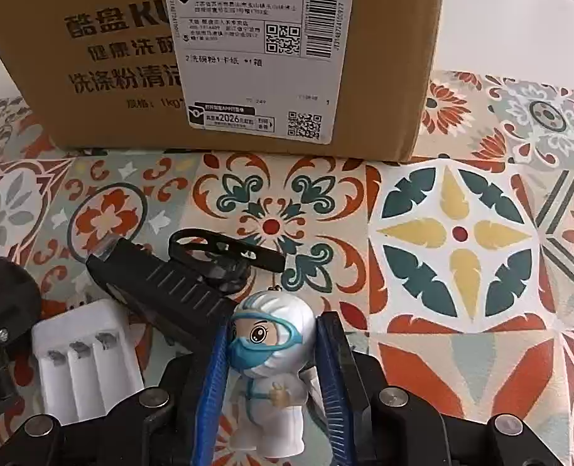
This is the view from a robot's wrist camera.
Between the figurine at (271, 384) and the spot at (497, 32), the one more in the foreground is the figurine at (271, 384).
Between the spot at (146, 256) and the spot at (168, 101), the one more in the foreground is the spot at (146, 256).
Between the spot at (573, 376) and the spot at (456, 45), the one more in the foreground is the spot at (573, 376).
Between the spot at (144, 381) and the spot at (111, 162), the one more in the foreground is the spot at (144, 381).
